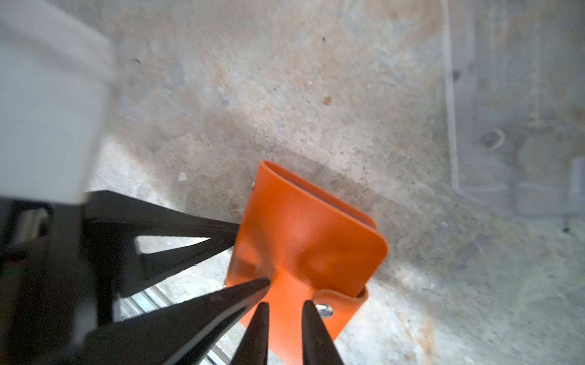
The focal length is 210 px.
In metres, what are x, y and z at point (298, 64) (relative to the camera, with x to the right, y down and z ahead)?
(0.008, -0.062, 0.102)

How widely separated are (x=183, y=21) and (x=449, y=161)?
16.0cm

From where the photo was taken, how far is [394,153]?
93 mm

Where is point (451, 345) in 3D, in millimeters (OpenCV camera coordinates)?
(85, 69, 102)

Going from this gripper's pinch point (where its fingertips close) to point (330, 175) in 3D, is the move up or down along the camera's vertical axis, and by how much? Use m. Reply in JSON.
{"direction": "up", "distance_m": 0.061}

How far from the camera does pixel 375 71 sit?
0.089 metres

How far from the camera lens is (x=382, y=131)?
9.3cm

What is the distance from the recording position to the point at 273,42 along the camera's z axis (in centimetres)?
10.5

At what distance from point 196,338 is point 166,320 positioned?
0.50 inches

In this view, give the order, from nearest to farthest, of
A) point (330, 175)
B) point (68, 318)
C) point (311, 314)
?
point (68, 318)
point (311, 314)
point (330, 175)

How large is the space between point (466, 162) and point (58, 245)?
0.158m

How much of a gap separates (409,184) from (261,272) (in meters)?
0.089

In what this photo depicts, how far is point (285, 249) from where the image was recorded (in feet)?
0.363

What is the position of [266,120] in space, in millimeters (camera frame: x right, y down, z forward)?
(-9, -40, 116)

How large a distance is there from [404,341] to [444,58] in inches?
5.05

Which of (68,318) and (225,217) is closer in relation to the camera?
(68,318)

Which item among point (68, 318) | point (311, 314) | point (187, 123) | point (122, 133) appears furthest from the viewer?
point (122, 133)

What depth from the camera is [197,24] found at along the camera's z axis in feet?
0.397

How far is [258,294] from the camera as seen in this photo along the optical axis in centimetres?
10.9

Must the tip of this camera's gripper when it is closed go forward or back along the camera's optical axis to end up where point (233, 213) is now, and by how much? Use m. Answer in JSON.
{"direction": "forward", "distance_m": 0.050}

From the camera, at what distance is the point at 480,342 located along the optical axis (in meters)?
0.096

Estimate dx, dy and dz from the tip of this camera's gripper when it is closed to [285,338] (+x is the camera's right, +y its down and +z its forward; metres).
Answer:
(0.003, 0.030, 0.031)

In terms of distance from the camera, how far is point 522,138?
0.074 m

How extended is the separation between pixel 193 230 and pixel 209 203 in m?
0.040

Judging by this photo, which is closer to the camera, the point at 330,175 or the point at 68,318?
the point at 68,318

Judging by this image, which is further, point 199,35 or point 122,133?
point 122,133

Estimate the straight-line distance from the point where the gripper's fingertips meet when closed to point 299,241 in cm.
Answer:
3.2
